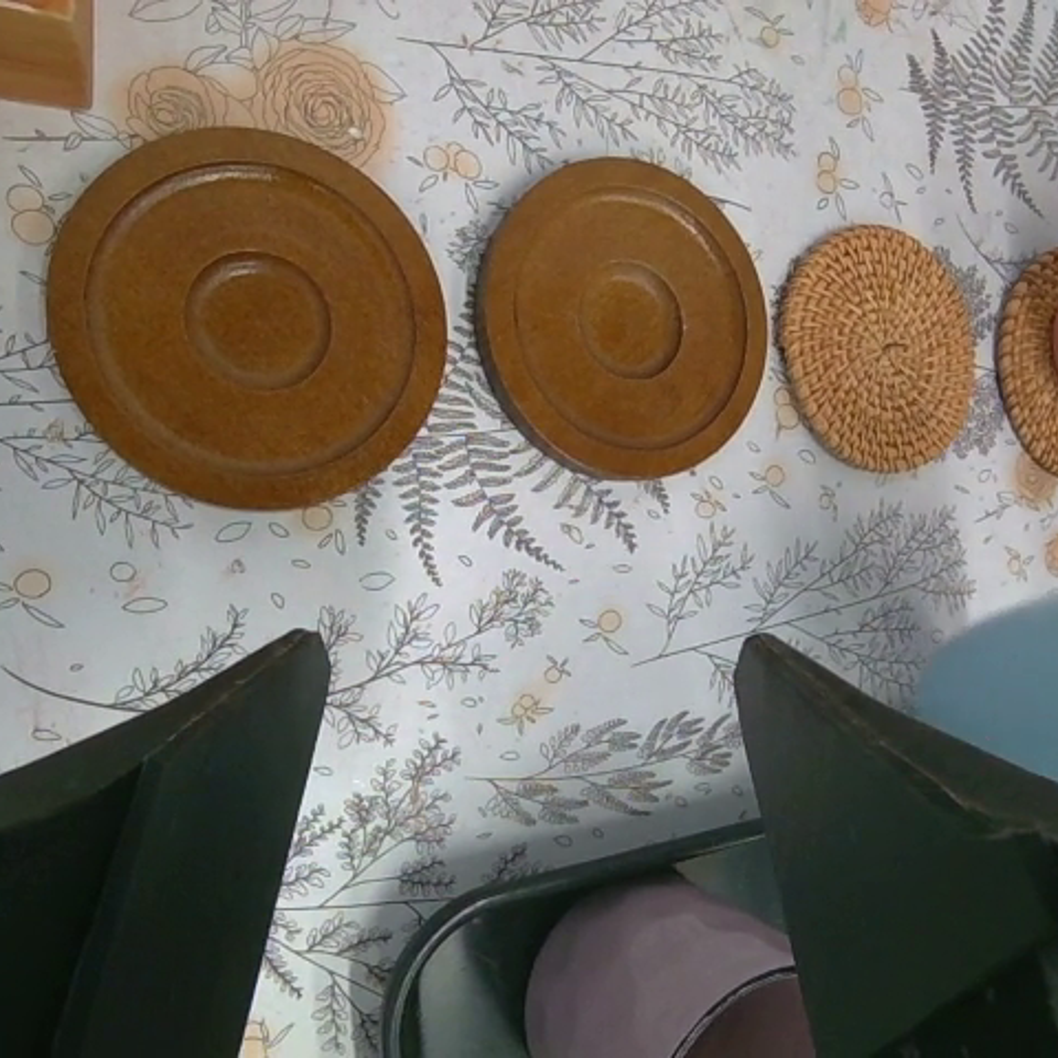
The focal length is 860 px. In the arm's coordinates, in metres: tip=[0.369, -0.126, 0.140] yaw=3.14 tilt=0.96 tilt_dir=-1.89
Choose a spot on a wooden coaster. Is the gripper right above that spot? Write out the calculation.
Wooden coaster: at (247, 318)
Spot straight below the gripper: (364, 607)
Error right in the picture ≈ -0.035 m
Error up in the picture ≈ 0.084 m
Picture right, in the arm's axes = (cos(yaw), sin(yaw)) = (cos(3.14), sin(3.14)) = (-1.000, 0.002)
Picture up, in the arm's axes = (-sin(yaw), cos(yaw)) = (-0.002, -1.000)
Move = error right × picture right + error up × picture up = -0.035 × (-1.000, 0.002) + 0.084 × (-0.002, -1.000) = (0.035, -0.084) m
New position = tip + move = (0.369, -0.126) + (0.035, -0.084) = (0.404, -0.210) m
Length of the move = √(0.035² + (-0.084)²) = 0.091 m
Lined up (within 0.02 m)? 0.091 ≥ 0.02, so no
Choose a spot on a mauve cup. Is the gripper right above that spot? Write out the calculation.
Mauve cup: at (655, 970)
Spot straight below the gripper: (364, 607)
Error right in the picture ≈ 0.067 m
Error up in the picture ≈ -0.100 m
Picture right, in the arm's axes = (cos(yaw), sin(yaw)) = (cos(3.14), sin(3.14)) = (-1.000, 0.002)
Picture up, in the arm's axes = (-sin(yaw), cos(yaw)) = (-0.002, -1.000)
Move = error right × picture right + error up × picture up = 0.067 × (-1.000, 0.002) + (-0.100) × (-0.002, -1.000) = (-0.067, 0.100) m
New position = tip + move = (0.369, -0.126) + (-0.067, 0.100) = (0.302, -0.026) m
Length of the move = √((-0.067)² + 0.100²) = 0.120 m
Lined up (within 0.02 m)? 0.120 ≥ 0.02, so no
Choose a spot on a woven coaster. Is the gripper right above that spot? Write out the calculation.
Woven coaster: at (876, 325)
Spot straight below the gripper: (364, 607)
Error right in the picture ≈ 0.201 m
Error up in the picture ≈ 0.107 m
Picture right, in the arm's axes = (cos(yaw), sin(yaw)) = (cos(3.14), sin(3.14)) = (-1.000, 0.002)
Picture up, in the arm's axes = (-sin(yaw), cos(yaw)) = (-0.002, -1.000)
Move = error right × picture right + error up × picture up = 0.201 × (-1.000, 0.002) + 0.107 × (-0.002, -1.000) = (-0.201, -0.107) m
New position = tip + move = (0.369, -0.126) + (-0.201, -0.107) = (0.168, -0.233) m
Length of the move = √((-0.201)² + (-0.107)²) = 0.228 m
Lined up (within 0.02 m)? 0.228 ≥ 0.02, so no
